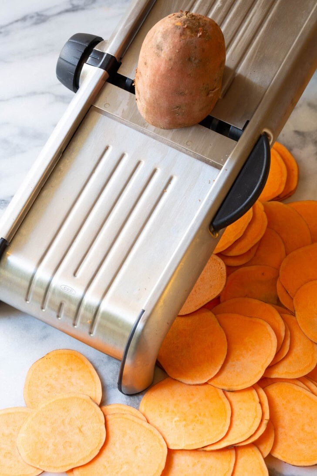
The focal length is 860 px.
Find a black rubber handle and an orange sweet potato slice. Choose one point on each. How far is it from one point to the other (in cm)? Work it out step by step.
Black rubber handle: pixel (244, 186), depth ≈ 59.3 cm
Orange sweet potato slice: pixel (186, 413), depth ≈ 63.0 cm
Gap in the image plane ≈ 16.9 cm
Depth gap = 63.0 − 59.3 = 3.7 cm
Straight-line distance = √(gap in the image plane² + depth gap²) = √(16.9² + 3.7²) = 17.3 cm
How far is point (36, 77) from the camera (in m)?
0.77
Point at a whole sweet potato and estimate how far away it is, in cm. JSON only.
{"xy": [180, 70], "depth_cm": 56.9}
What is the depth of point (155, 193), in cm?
59.8
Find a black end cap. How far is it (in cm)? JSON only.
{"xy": [74, 58], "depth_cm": 63.7}
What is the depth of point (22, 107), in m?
0.76
